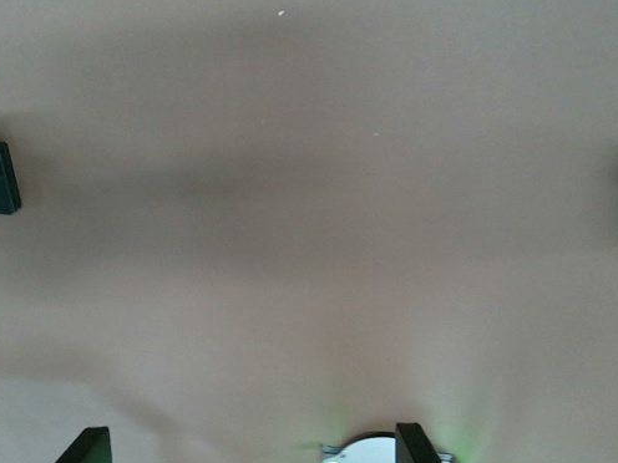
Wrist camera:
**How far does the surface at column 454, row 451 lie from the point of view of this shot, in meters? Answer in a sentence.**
The distance from the camera to the surface at column 454, row 451 is 0.673 m.

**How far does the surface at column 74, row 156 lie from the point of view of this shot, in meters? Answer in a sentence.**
The distance from the camera to the surface at column 74, row 156 is 0.508 m.

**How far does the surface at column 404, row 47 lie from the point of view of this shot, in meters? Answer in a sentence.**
The distance from the camera to the surface at column 404, row 47 is 0.428 m.

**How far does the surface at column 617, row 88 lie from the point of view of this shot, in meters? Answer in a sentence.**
The distance from the camera to the surface at column 617, row 88 is 0.428 m.

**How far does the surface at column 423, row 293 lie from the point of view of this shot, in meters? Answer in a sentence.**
The distance from the camera to the surface at column 423, row 293 is 0.549 m.

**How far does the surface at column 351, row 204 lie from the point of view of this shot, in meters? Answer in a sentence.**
The distance from the camera to the surface at column 351, row 204 is 0.504 m.

